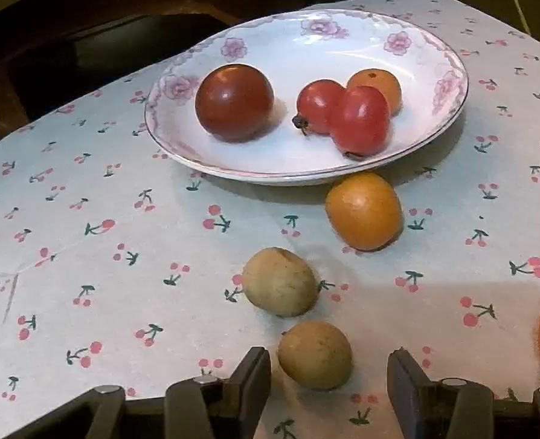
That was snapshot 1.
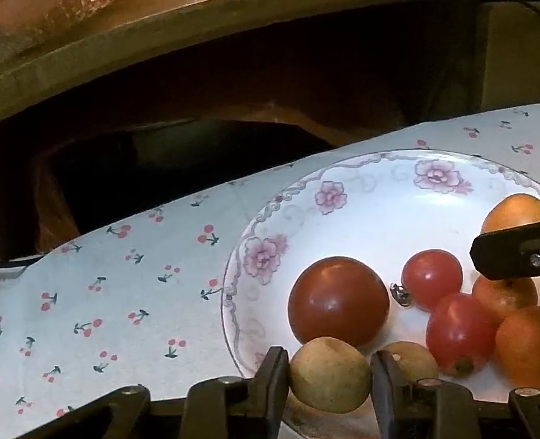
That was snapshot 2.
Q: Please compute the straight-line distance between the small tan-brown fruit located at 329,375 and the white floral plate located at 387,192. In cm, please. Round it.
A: 14
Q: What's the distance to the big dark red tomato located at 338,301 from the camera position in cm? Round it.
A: 18
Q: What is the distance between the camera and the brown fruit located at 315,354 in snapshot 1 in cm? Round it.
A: 15
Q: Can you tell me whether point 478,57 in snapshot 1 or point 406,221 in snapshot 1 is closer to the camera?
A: point 406,221 in snapshot 1
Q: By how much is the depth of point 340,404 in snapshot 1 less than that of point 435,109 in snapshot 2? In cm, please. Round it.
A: 24
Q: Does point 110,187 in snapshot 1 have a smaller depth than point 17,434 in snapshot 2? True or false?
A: False.
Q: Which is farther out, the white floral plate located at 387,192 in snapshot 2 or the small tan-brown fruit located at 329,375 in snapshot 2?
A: white floral plate
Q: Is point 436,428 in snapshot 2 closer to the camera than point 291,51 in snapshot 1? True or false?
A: True.
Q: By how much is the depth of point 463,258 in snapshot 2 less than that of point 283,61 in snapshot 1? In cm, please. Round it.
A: 8
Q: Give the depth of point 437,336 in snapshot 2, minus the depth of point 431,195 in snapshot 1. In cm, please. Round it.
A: -5
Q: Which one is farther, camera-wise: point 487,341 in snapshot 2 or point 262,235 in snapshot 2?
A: point 262,235 in snapshot 2
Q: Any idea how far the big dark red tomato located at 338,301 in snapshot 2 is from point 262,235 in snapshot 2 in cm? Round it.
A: 7
